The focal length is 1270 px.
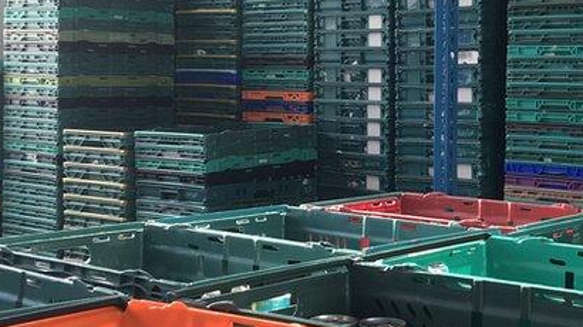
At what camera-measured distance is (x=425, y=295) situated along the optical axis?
9.18ft

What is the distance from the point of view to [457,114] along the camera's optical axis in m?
6.89

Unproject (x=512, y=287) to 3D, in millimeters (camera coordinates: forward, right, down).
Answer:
(2621, 461, 259)

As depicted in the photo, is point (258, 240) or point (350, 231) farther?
point (350, 231)

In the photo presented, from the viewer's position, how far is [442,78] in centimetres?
632

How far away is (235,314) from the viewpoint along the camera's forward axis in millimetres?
2277

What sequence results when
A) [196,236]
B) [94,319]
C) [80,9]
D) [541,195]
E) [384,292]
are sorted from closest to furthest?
1. [94,319]
2. [384,292]
3. [196,236]
4. [541,195]
5. [80,9]

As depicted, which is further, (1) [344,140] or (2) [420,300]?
(1) [344,140]

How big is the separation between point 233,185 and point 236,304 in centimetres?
519

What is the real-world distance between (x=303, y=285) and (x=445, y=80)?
364 cm

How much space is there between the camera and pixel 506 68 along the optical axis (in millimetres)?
7170

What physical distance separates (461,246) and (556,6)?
12.5 ft

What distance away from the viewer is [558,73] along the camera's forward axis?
6915 mm

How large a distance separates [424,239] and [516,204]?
1027 millimetres

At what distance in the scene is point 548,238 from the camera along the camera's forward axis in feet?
12.4

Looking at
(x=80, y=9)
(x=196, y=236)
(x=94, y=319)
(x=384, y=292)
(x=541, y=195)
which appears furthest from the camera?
(x=80, y=9)

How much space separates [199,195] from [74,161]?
1.18 metres

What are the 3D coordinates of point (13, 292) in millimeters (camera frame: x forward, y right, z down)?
(2797, -606, 282)

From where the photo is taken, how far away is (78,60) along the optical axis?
8.50 meters

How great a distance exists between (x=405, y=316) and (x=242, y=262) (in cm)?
67

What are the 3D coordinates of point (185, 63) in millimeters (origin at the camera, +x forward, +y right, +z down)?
(9194, -753, -712)

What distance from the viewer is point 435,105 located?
20.7 feet
